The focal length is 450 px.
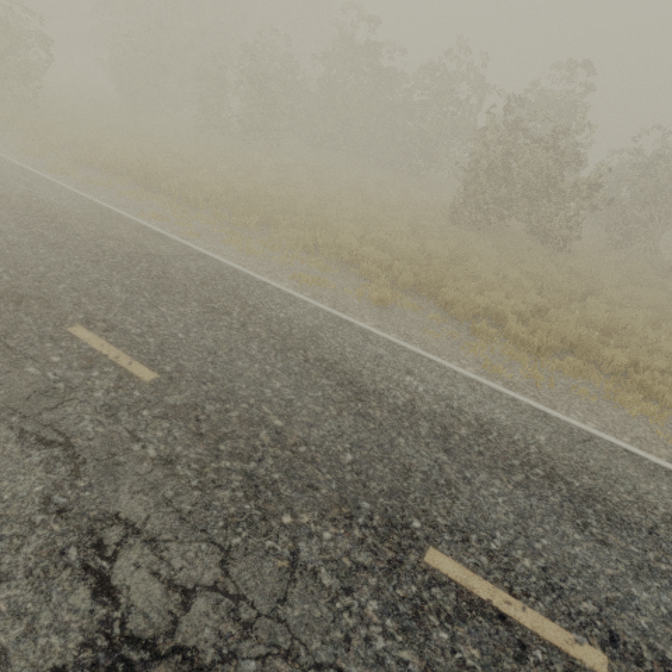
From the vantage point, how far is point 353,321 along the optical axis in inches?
312

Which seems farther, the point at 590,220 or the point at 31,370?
the point at 590,220

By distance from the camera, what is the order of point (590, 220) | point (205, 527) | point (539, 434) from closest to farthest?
point (205, 527) → point (539, 434) → point (590, 220)

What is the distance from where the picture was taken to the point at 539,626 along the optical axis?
3.55 m

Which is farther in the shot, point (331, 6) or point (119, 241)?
point (331, 6)

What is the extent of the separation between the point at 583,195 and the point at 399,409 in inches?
519

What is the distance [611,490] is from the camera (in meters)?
5.21

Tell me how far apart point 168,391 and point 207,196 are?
34.9ft

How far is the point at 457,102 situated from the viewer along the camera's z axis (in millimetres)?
22257

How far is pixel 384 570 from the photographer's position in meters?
3.73

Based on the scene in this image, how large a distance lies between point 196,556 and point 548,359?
7.26 meters

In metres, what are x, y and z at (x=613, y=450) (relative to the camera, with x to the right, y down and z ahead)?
(3.82, 1.56, 6.04)

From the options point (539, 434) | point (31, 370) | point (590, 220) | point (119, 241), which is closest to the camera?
point (31, 370)

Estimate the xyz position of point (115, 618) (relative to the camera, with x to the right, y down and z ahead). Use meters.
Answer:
(-1.46, 1.88, 3.11)

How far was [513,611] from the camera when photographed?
362 centimetres

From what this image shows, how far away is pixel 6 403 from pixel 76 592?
7.37ft

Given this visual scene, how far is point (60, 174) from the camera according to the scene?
12391mm

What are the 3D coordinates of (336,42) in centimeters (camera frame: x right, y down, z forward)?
(7, -1453, 2175)

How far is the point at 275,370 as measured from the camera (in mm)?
5929

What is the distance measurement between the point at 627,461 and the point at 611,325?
5.06 m

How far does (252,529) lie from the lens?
3.84m

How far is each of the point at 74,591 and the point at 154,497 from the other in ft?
2.80

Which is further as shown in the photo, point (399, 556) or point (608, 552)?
point (608, 552)
